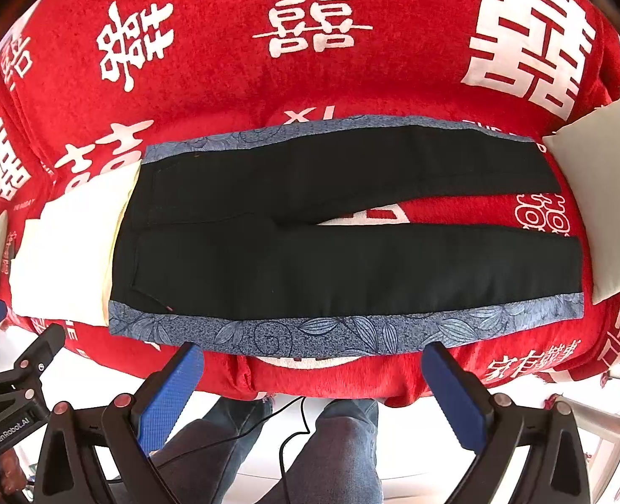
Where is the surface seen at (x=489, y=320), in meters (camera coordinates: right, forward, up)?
(0.246, 0.286, -0.090)

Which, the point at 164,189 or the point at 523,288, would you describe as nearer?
the point at 523,288

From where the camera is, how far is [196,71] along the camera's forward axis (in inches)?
14.27

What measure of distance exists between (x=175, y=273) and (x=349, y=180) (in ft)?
0.960

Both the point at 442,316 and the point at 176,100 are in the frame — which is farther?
the point at 176,100

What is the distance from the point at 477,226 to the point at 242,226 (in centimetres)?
34.4

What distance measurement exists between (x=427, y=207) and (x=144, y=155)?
1.757 feet

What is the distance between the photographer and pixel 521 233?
11.97 inches

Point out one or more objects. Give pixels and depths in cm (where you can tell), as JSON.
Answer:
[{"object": "white pillow", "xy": [608, 202]}, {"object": "red bedspread", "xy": [360, 88], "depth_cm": 40.7}]

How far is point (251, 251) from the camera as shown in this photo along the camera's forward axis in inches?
13.97

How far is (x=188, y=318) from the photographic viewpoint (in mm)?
341

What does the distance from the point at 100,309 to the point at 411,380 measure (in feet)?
1.757

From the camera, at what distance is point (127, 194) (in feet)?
1.352

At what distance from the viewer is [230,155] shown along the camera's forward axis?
1.376 feet

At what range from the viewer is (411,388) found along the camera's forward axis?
30.5 centimetres

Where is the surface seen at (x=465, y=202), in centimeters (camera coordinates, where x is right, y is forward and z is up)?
(23.9, 34.5, 8.0)

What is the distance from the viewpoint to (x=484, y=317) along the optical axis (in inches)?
11.34
